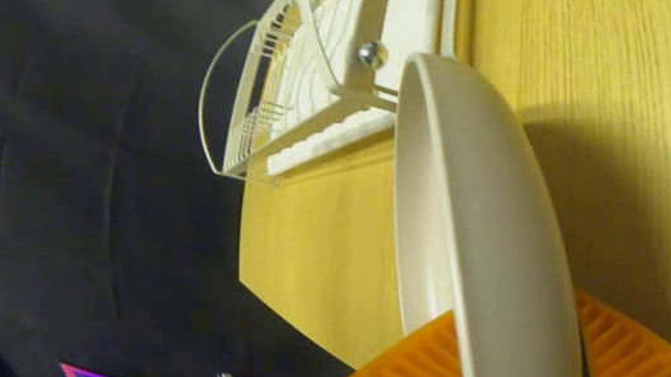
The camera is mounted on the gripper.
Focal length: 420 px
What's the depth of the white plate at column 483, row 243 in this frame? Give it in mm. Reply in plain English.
That's 79 mm.
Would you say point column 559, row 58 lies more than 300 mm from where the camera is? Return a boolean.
false
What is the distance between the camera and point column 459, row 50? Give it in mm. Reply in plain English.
246 mm from the camera.
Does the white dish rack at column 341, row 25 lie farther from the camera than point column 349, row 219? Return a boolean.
true
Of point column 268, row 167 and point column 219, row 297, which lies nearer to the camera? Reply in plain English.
Point column 268, row 167.
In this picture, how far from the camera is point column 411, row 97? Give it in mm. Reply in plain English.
Its depth is about 182 mm.
